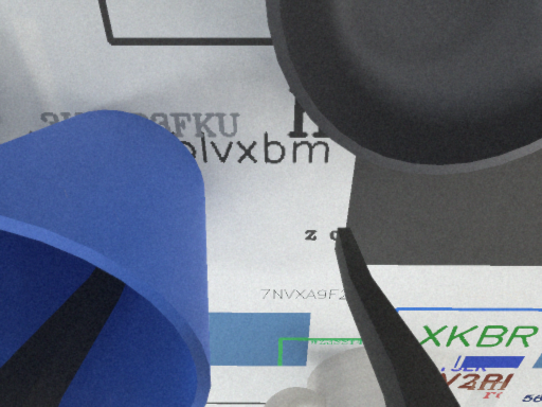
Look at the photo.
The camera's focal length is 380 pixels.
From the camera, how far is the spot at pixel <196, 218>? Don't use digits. Eleven centimetres
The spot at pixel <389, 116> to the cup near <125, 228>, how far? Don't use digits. Eight centimetres
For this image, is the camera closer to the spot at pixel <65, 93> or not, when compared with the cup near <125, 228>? No
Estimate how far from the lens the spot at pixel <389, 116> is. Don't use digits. Eleven centimetres
